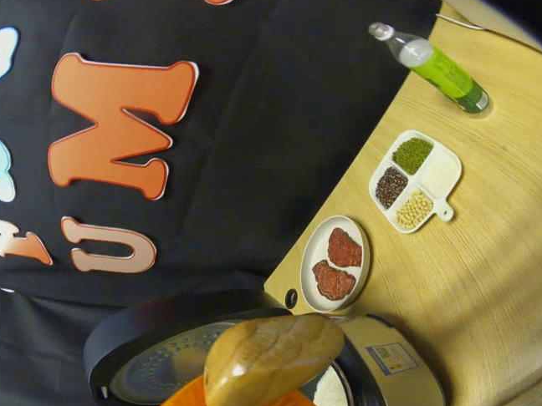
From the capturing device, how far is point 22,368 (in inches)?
23.27

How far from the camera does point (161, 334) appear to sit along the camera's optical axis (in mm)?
162

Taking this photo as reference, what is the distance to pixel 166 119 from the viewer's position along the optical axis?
48.4 centimetres

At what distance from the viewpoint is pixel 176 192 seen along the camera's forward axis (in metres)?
0.597

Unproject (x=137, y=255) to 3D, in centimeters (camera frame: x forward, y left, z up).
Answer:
(69.8, 38.9, -16.5)

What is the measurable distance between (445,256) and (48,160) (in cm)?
78.7

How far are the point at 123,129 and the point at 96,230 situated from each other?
1.103ft

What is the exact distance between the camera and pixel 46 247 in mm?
597

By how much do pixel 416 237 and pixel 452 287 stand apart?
112 millimetres

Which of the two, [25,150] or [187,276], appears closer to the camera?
[25,150]

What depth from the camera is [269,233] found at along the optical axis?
73.5cm

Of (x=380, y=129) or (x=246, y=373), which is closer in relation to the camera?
(x=246, y=373)

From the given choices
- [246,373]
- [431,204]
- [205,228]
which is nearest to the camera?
[246,373]

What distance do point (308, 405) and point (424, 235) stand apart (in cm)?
35.2

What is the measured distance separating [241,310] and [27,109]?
2.065 feet

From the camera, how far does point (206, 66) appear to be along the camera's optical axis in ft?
1.414

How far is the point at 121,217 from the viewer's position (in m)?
0.606

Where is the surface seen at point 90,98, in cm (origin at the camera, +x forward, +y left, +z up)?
(40.7, 33.8, 26.0)

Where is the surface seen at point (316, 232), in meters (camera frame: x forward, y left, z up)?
(0.603, -0.105, -0.074)

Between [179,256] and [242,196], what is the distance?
0.949ft

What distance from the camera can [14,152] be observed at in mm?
401

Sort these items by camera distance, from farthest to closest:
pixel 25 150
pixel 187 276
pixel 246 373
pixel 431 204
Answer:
pixel 187 276, pixel 25 150, pixel 431 204, pixel 246 373

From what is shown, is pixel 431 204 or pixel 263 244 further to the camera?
pixel 263 244
